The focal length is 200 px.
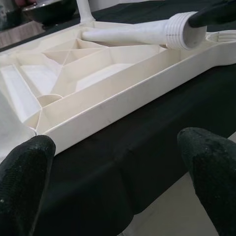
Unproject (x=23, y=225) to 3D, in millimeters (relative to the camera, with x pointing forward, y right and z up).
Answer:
(61, -30, -35)

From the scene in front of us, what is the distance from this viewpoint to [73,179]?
0.694 ft

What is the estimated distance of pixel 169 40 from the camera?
11.72 inches

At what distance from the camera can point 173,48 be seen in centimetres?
30.8

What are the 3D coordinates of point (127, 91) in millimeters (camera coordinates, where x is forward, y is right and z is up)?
(253, 11, 34)

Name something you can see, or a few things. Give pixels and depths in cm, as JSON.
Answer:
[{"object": "empty corner socket", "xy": [229, 37], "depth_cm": 33.5}]

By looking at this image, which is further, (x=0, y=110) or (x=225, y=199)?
(x=0, y=110)

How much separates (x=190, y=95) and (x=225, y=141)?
0.220 meters

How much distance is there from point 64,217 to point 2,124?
11.6 cm

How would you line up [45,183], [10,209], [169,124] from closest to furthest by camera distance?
[10,209]
[45,183]
[169,124]

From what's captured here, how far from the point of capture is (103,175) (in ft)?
0.721

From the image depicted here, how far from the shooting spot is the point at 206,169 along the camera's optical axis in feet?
0.255

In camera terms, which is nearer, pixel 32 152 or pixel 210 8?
pixel 32 152

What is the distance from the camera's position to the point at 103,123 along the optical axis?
10.04 inches

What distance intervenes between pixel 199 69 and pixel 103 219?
250mm

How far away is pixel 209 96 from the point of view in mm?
286

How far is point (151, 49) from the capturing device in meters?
0.338

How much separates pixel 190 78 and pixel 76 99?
0.573 ft
